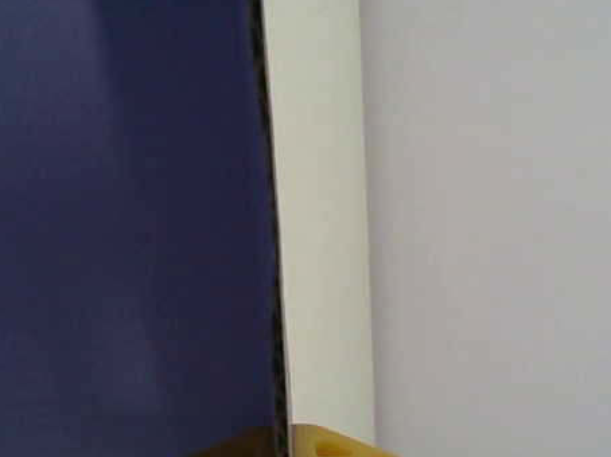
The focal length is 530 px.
(1) How much distance separates the camera from the surface at (544, 299)?
Options: 1221mm | 755mm | 467mm
Solution: 467mm
(2) Estimate the camera's range to the surface at (393, 449).
Options: 586mm | 910mm
Solution: 586mm
(3) Distance between the surface at (579, 200) and the surface at (544, 299) please
Options: 137mm | 61mm | 206mm | 92mm
Solution: 92mm
